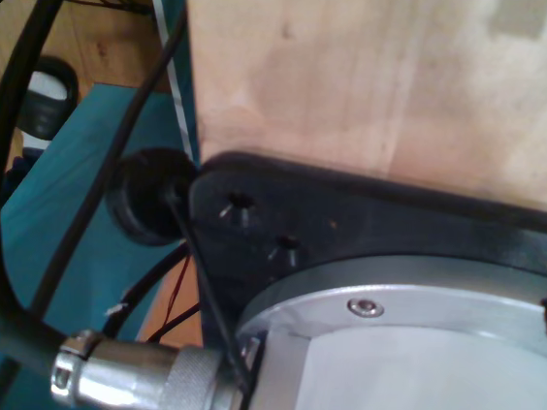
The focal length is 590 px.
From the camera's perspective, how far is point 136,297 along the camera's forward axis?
0.216 metres

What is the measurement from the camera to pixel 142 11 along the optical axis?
3.662 ft

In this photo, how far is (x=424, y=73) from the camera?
0.106 meters

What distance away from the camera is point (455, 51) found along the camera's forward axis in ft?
0.335

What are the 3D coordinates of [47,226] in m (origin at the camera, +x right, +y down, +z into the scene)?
(-0.400, 0.038, 1.047)

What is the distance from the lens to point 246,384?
143 mm

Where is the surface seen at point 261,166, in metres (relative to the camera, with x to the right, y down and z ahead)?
(-0.003, -0.009, 0.129)

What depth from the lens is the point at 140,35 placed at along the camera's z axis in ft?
3.807

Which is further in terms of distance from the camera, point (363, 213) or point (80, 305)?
point (80, 305)

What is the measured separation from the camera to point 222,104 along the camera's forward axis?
123 millimetres

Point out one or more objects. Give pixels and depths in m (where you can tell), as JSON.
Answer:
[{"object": "thick black robot cable", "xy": [1, 271]}, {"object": "pale wooden table", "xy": [370, 67], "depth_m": 0.108}]

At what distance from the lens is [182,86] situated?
3.329 feet

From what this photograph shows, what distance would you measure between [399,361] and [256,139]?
2.28 inches

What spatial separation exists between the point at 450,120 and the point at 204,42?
0.049m

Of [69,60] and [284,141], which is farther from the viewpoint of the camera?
[69,60]

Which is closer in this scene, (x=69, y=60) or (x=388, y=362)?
(x=388, y=362)

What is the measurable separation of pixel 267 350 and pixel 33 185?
42.65 inches
